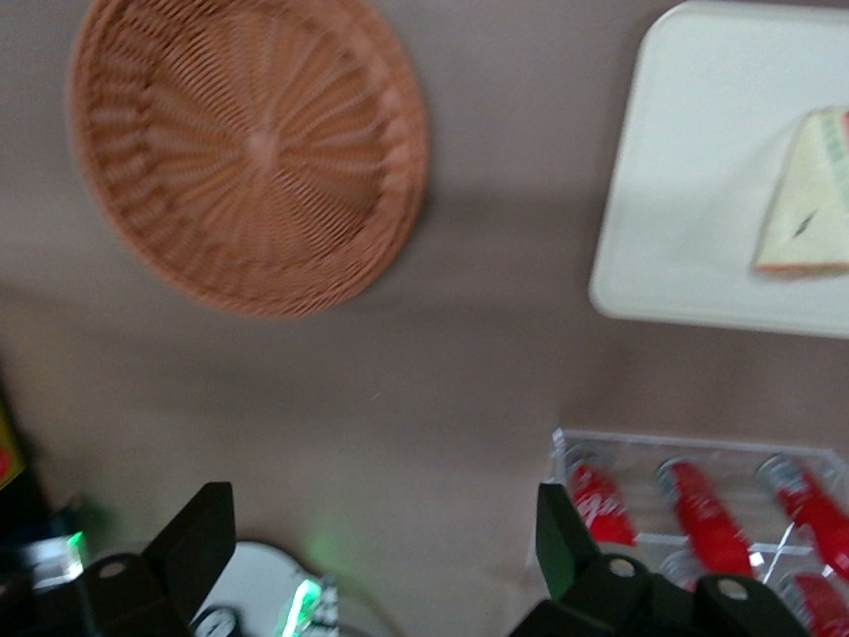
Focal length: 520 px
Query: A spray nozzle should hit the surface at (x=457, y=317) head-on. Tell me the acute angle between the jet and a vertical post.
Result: 0 deg
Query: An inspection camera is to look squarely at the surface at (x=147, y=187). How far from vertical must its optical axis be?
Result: 54 deg
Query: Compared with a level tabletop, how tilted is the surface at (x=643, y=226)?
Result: 1 deg
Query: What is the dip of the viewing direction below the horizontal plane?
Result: 65 deg
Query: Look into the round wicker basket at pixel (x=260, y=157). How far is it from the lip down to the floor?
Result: 45 millimetres
